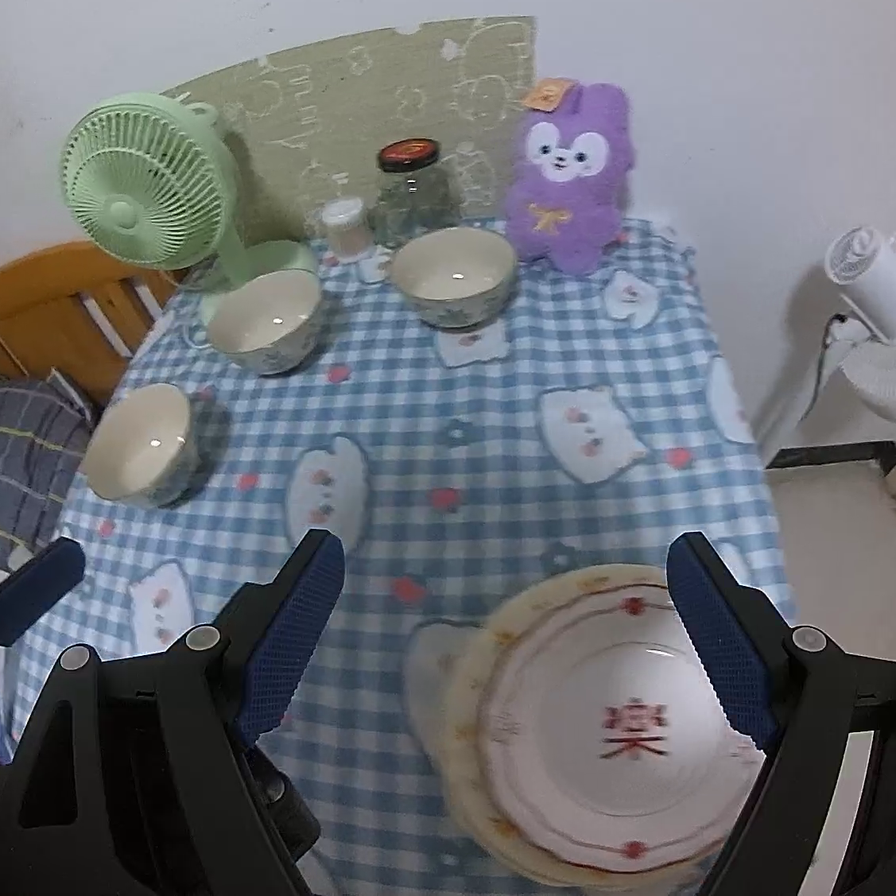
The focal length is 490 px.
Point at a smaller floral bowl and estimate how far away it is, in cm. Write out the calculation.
Position in the image: (457, 277)
Edges: (401, 291), (516, 262)
Apparent size = √((516 - 401)² + (291 - 262)²) = 119 px
Real size ≈ 11.7 cm
Depth = focal length × real size / apparent size = 490 × 11.7 / 119 = 48.2 cm
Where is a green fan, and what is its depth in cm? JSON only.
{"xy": [148, 168], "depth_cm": 30.9}
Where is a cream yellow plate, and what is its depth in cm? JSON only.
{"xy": [475, 811], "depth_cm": 20.3}
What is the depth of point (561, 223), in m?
0.498
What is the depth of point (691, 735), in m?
0.231
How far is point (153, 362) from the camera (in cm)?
50.1
